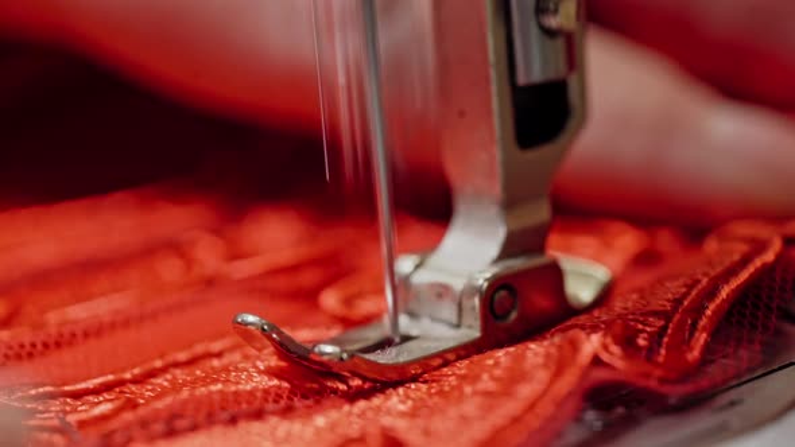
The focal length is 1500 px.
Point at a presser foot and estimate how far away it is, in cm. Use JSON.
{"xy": [446, 318], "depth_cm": 11.7}
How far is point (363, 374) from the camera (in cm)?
11.0
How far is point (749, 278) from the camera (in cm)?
12.2
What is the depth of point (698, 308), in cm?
11.6
